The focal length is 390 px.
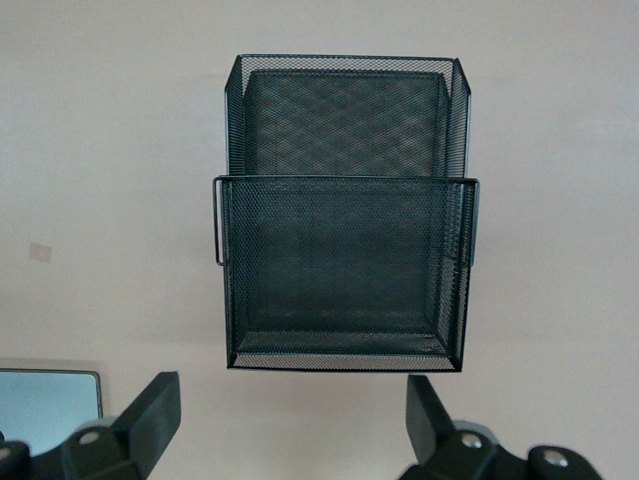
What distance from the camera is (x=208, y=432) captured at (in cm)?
58.1

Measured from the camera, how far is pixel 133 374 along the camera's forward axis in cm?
56.7

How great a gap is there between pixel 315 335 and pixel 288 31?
15.06 inches

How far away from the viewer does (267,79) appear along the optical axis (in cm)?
49.3

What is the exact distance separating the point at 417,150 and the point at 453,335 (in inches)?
9.45

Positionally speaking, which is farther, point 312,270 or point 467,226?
point 312,270

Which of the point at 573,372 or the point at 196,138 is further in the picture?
the point at 573,372

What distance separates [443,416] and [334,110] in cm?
44.3

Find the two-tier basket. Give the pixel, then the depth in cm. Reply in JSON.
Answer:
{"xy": [344, 271], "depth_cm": 53.5}

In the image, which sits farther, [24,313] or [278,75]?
[24,313]

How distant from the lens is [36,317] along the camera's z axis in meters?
0.552

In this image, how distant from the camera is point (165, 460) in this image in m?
0.590

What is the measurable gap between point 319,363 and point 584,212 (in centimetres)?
41.6

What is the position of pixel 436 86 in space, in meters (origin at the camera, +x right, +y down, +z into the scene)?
(0.147, -0.199, 0.494)

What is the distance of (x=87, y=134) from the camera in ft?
1.669

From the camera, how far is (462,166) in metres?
0.394

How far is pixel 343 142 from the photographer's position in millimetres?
507

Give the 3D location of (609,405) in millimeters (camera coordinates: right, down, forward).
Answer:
(429, 244, 571)
